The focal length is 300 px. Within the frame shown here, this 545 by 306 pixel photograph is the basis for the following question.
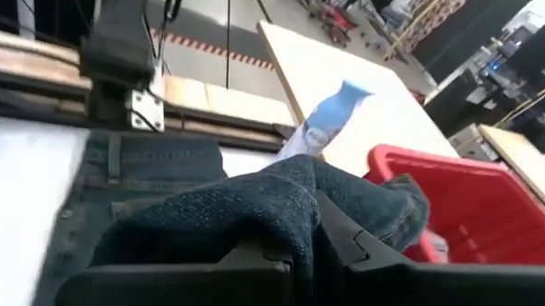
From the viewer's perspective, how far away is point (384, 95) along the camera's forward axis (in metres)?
1.117

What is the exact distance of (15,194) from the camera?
34.7 centimetres

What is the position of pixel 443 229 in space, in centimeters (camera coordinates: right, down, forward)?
(38.3, 17.1, 66.2)

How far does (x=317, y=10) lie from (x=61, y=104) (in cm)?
347.7

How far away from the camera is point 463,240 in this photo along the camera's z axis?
637 millimetres

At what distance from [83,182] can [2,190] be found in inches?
3.54

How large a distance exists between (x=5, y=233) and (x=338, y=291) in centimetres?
40.5

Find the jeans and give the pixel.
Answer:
(289, 213)

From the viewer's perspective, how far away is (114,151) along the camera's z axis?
383mm

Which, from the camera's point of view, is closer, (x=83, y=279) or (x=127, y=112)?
(x=83, y=279)

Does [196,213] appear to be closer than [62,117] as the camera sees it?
Yes

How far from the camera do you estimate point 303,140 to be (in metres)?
0.506

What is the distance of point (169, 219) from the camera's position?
0.085 m

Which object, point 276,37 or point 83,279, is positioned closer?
point 83,279

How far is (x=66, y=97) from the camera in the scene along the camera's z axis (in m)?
0.447

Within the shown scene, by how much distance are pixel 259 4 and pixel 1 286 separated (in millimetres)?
3316

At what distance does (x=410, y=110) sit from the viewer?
115.2cm

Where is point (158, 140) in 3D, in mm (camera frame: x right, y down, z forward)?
(-165, -18, 422)
